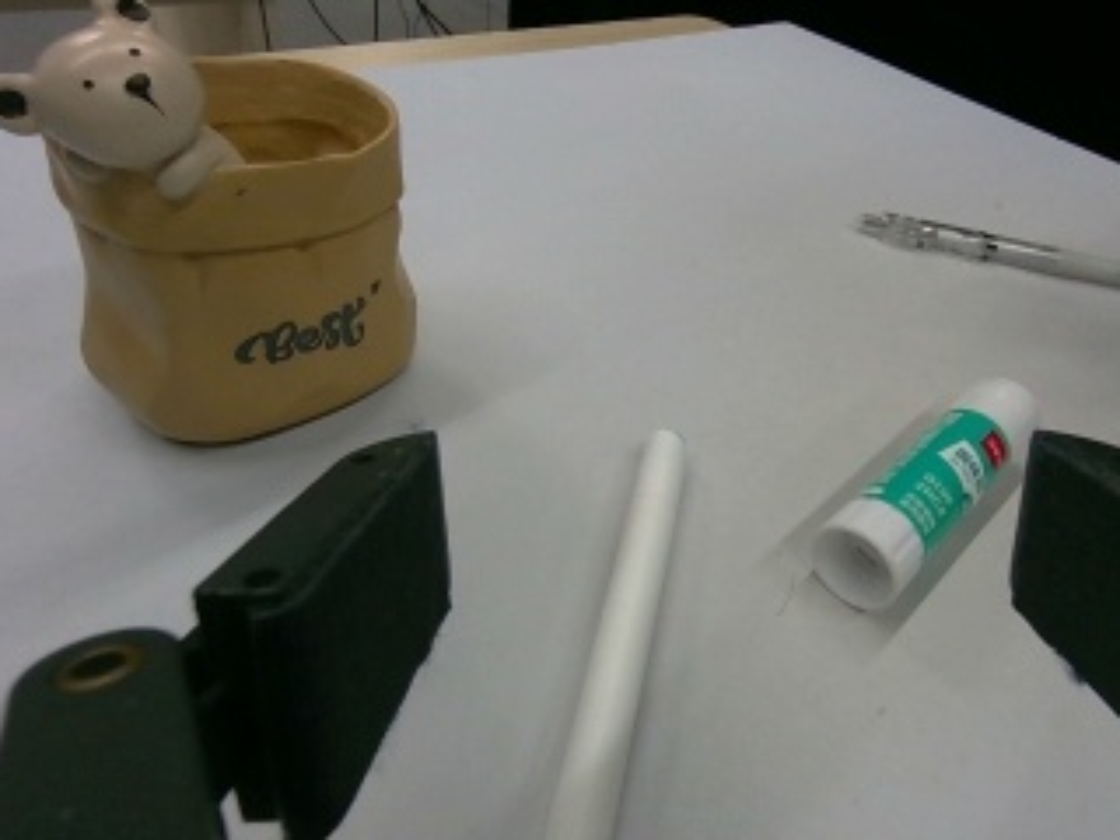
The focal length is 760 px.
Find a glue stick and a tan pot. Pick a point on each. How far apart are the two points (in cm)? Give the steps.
Glue stick: at (887, 533), depth ≈ 18.7 cm
Tan pot: at (246, 281), depth ≈ 17.6 cm
Difference in the image plane ≈ 16.4 cm
Depth difference = 18.7 − 17.6 = 1.1 cm
Distance = √(difference in the image plane² + depth difference²) = √(16.4² + 1.1²) = 16.4 cm
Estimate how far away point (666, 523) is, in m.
0.199
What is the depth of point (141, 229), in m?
0.161
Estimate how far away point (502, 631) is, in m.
0.176
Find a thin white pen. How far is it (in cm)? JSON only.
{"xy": [593, 778], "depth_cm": 14.9}
